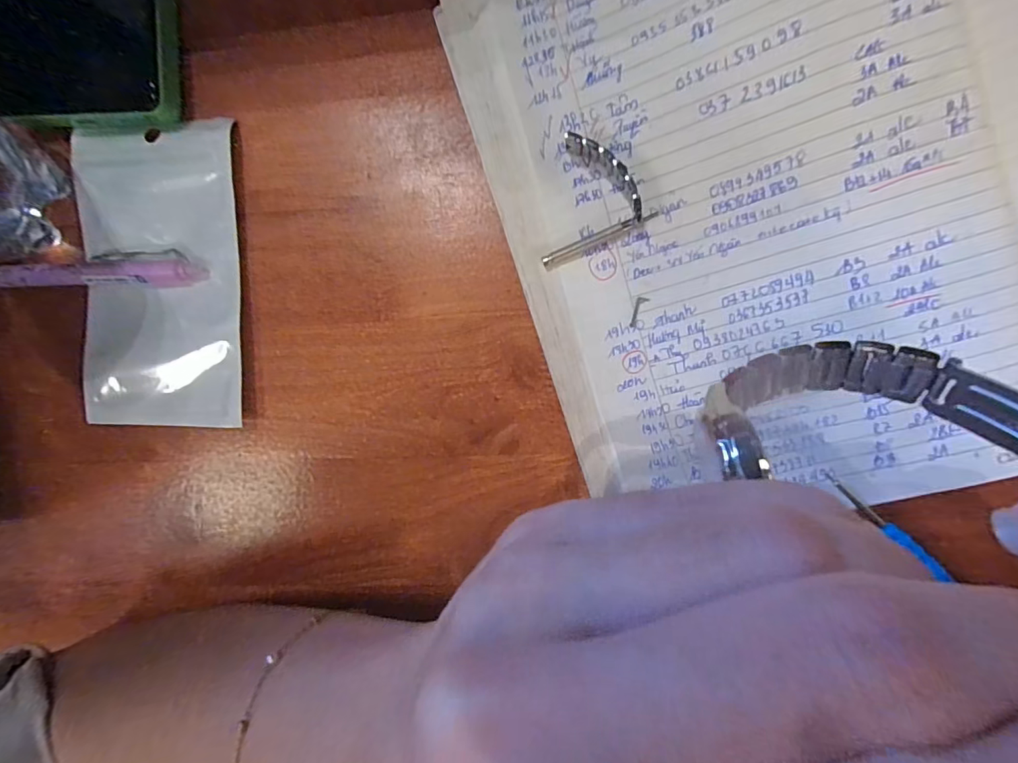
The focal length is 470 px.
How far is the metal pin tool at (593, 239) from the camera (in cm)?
19.1
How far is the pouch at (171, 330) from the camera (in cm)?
21.9
